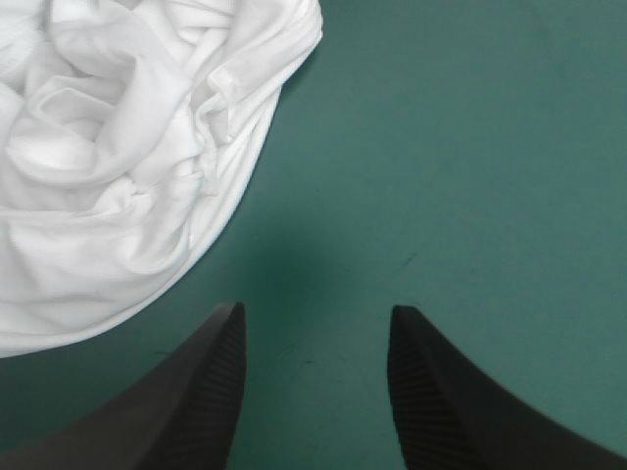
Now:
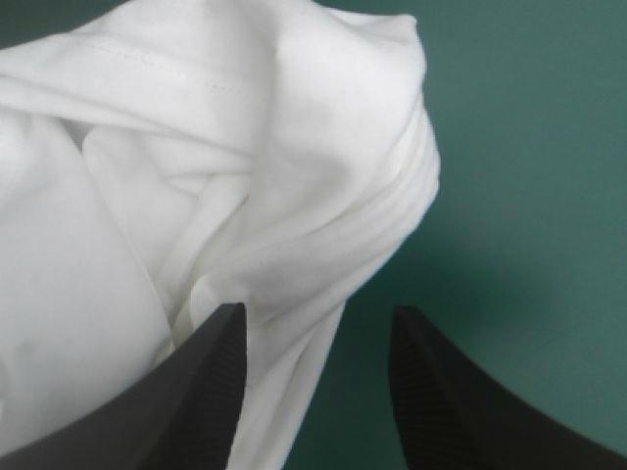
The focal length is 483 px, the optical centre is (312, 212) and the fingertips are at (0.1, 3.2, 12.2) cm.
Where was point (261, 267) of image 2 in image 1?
[239, 64]
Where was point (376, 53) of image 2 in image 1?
out of view
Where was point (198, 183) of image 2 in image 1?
[197, 35]
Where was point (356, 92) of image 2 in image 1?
out of view
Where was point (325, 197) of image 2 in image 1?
[271, 24]
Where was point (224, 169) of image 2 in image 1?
[213, 25]
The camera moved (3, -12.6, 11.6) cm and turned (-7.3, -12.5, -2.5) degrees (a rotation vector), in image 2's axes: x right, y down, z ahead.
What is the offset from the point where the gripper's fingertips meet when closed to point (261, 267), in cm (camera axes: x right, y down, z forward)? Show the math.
In image 1: (239, 64)
Lens distortion: small
Without the rotation = (239, 64) rotated by (7.3, 12.5, 2.5) degrees = (352, -6)
Shift in y = -6 − 267 = -273 px
Pixels from centre = -6 − 212 = -218 px
Depth = (focal length × move down − pixels from centre × move ahead) / shift = (483 × (-12.6) − (-218) × 11.6) / (-273) = (-6085.8 − (-2528.8)) / (-273) = -3557 / (-273) = 13.0 cm
Right of the camera = (x − centre x) × depth / focal length = (261 − 312) × 13.0 / 483 = -1.4 cm
Down from the camera = (y − centre y) × depth / focal length = (267 − 212) × 13.0 / 483 = 1.5 cm
Offset = (right, down, depth) − fingertips = (-1.4, 1.5, 13.0) − (0.1, 3.2, 12.2) = (-1.5, -1.7, 0.8) cm
Between the fingers? maybe
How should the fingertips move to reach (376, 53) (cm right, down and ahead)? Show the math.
In image 1: out of view, so can't triangulate
Depth ≈ 11.8 cm
Right of the camera = (x − centre x) × depth / focal length = (376 − 312) × 11.8 / 483 = 1.6 cm
Down from the camera = (y − centre y) × depth / focal length = (53 − 212) × 11.8 / 483 = -3.9 cm
Offset = (right, down, depth) − fingertips = (1.6, -3.9, 11.8) − (0.1, 3.2, 12.2) = (1.5, -7.1, -0.4) cm
Between the fingers? no
